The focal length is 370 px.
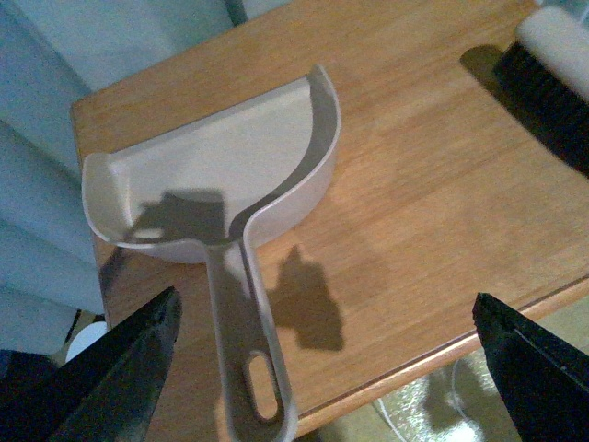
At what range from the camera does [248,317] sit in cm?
20.0

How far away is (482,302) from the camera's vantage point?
9.8 cm

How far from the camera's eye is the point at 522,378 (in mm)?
81

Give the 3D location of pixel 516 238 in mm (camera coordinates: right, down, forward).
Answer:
(157, 9, 257)

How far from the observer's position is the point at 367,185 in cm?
29.3

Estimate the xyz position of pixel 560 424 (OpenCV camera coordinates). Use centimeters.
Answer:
(5.3, 3.9, 7.2)

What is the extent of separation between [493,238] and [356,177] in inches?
4.33

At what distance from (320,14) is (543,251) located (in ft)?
1.014

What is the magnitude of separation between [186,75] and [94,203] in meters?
0.174

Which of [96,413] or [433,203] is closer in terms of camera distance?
[96,413]

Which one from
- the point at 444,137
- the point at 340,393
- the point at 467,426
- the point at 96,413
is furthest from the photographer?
the point at 467,426

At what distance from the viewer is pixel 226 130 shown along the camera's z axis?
1.120 feet

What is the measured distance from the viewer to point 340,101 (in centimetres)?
33.1

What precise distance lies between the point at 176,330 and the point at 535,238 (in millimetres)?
256

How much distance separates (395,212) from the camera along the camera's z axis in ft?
0.919

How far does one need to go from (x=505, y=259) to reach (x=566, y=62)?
139 mm

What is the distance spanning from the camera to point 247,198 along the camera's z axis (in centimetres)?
30.7

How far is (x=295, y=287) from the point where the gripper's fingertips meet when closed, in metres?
0.170

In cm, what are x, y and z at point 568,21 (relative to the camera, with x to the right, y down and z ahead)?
(18.9, -14.0, 25.1)

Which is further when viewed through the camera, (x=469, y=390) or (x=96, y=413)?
(x=469, y=390)

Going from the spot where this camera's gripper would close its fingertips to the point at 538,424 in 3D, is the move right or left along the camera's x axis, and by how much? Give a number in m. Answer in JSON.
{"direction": "right", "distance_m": 0.043}

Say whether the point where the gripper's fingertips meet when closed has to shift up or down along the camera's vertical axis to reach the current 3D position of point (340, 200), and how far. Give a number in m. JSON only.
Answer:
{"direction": "up", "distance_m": 0.042}

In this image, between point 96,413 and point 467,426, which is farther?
point 467,426

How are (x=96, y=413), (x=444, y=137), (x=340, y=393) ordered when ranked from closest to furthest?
(x=96, y=413), (x=340, y=393), (x=444, y=137)

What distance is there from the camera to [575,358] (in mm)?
73

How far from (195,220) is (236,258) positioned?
105 mm

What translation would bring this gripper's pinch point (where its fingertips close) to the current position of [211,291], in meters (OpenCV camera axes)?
(-0.054, 0.014, 0.098)
